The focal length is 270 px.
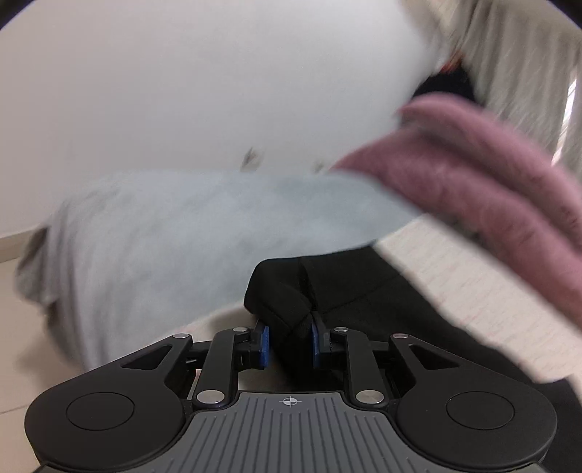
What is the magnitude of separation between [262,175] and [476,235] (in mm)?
542

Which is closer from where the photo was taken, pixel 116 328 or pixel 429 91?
pixel 116 328

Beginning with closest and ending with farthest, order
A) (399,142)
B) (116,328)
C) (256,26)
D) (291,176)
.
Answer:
(116,328)
(291,176)
(399,142)
(256,26)

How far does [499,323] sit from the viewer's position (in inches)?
11.76

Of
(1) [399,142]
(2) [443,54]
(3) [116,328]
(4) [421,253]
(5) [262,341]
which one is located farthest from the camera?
(2) [443,54]

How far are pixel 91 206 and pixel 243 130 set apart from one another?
37.48 inches

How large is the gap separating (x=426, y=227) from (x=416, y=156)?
210mm

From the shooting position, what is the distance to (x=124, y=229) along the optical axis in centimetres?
20.9

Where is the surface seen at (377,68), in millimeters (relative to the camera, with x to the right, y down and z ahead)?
(515, -1113, 1333)

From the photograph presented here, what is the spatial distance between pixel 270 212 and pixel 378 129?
1703 mm

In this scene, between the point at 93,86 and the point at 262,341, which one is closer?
the point at 262,341

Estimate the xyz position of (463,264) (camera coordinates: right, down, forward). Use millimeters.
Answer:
(316, 28, 431)

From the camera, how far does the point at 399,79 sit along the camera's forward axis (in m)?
1.538

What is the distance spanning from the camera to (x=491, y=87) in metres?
1.571

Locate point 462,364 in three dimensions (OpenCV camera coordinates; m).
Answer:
(0.051, 0.035, 0.064)

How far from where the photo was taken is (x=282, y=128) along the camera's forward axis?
117.9 cm

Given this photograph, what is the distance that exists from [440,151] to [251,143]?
31.37 inches

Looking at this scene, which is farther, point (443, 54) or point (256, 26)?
point (443, 54)

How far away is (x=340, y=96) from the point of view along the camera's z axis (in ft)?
4.223

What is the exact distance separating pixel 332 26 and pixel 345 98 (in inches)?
17.18

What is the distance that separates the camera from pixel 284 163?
131.2 centimetres

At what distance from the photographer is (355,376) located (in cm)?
6.7

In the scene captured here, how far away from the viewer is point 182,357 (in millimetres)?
79
